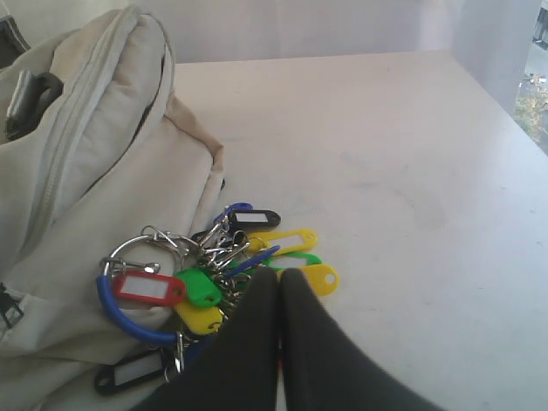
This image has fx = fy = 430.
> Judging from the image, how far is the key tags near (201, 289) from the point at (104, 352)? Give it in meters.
They're about 0.070 m apart.
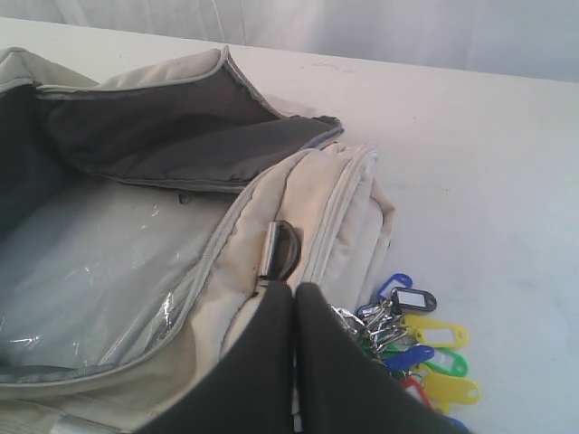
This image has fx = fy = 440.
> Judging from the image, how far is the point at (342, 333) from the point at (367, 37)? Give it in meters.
They're about 0.735 m apart.
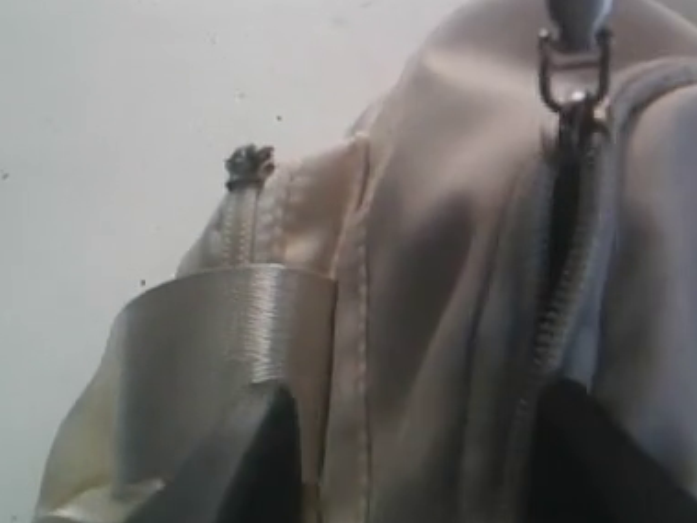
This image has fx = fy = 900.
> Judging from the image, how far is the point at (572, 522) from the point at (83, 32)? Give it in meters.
They're about 0.322 m apart.
